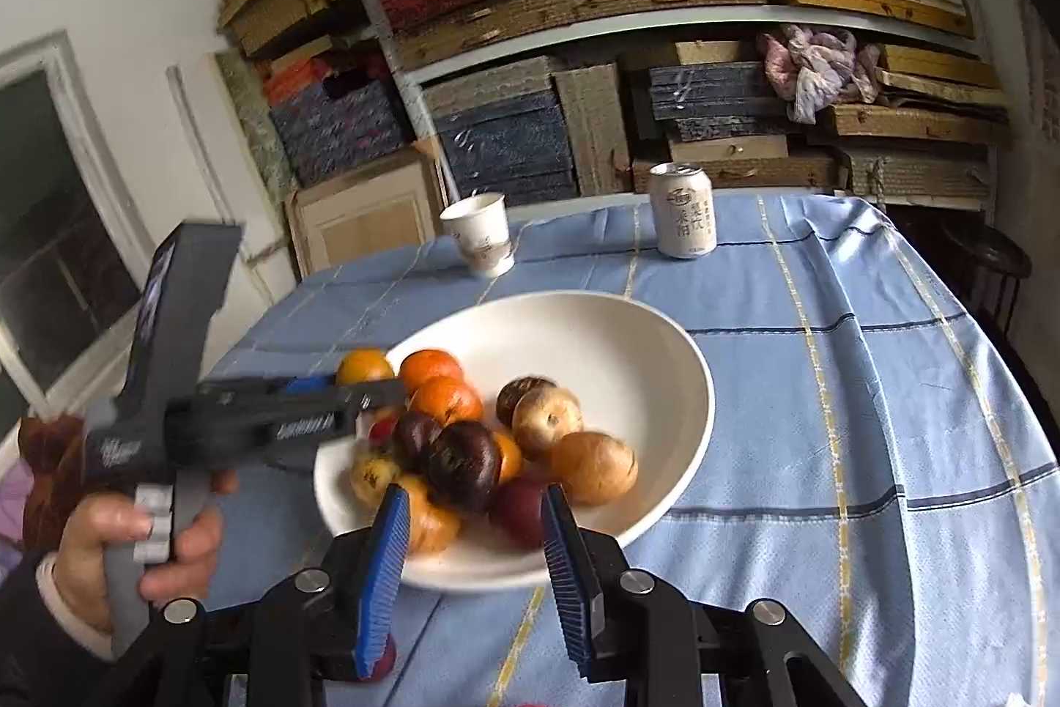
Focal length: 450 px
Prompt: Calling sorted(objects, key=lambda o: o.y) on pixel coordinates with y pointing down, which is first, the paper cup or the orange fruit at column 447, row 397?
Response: the paper cup

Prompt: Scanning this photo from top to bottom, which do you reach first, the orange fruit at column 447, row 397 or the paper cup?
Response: the paper cup

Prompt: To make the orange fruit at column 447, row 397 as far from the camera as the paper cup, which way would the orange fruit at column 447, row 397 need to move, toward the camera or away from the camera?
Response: away from the camera

